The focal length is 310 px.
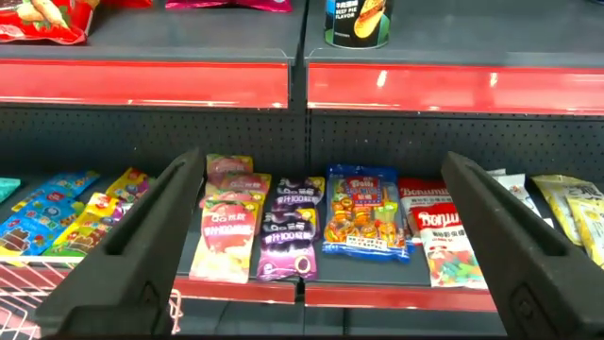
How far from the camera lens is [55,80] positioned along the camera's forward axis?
292 millimetres

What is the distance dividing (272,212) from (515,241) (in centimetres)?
58.3

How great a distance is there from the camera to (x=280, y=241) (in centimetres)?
59.3

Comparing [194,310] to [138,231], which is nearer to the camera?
[138,231]

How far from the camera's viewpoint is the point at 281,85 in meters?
0.27

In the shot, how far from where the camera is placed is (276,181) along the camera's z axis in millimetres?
725

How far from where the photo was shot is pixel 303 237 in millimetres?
601

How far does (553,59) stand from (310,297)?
48.1cm

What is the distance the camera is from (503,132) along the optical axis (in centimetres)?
66.0

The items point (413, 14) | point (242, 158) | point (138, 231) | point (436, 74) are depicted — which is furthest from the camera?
point (242, 158)

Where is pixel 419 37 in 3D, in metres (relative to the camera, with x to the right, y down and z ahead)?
(0.116, -0.141, 0.304)

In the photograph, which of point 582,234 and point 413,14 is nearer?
point 413,14

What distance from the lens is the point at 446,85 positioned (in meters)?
0.27

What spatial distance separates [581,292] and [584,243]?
0.74 meters

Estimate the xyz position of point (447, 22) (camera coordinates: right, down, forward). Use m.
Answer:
(0.162, -0.175, 0.341)

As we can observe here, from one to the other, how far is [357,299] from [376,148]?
327 mm

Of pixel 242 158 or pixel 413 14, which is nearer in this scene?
pixel 413 14

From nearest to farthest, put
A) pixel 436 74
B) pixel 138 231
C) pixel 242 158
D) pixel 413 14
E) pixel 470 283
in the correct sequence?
pixel 138 231
pixel 436 74
pixel 413 14
pixel 470 283
pixel 242 158

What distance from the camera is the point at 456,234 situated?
58.2 centimetres

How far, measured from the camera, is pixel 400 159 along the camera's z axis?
2.340ft

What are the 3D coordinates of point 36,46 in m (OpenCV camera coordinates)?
(-0.269, -0.131, 0.300)

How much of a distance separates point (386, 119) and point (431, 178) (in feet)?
0.70

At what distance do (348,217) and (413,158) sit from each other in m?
0.23
